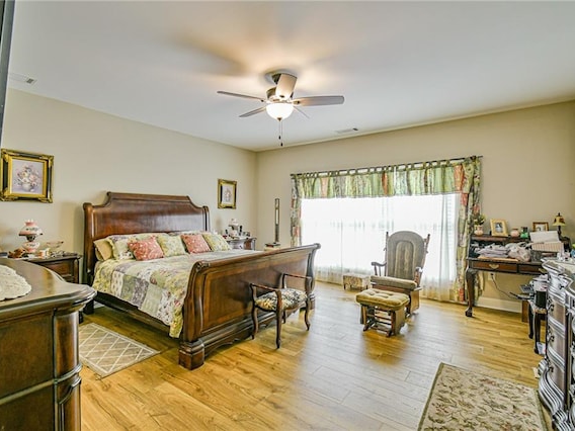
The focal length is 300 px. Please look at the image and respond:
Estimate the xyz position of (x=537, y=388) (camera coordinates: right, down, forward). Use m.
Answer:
(1.94, 1.35, 2.47)

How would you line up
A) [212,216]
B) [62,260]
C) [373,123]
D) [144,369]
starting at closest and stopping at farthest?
[144,369] → [62,260] → [373,123] → [212,216]

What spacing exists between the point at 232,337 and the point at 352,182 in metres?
3.67

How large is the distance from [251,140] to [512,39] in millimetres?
4260

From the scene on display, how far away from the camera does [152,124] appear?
4918mm

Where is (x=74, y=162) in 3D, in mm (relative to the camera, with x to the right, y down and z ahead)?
(-2904, -724, 4006)

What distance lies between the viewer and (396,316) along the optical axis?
11.2 ft

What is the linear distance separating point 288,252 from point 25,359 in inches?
119

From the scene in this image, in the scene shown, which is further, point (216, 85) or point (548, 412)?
point (216, 85)

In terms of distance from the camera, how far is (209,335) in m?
2.84

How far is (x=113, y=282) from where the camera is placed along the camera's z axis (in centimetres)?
357

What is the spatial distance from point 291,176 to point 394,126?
89.9 inches

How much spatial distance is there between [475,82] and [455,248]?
2408 mm

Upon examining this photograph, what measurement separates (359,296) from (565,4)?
118 inches

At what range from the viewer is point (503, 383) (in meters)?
2.52

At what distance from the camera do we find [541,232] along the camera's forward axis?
3949mm

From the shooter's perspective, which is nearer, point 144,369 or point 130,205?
point 144,369

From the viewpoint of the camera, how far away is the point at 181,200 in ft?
17.4

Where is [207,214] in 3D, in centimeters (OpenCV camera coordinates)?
(-154, -1, 573)

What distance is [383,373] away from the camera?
266 cm

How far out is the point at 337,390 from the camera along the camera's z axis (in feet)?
7.86

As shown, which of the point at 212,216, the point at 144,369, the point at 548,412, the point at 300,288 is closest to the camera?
the point at 548,412

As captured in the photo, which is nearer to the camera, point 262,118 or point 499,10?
point 499,10
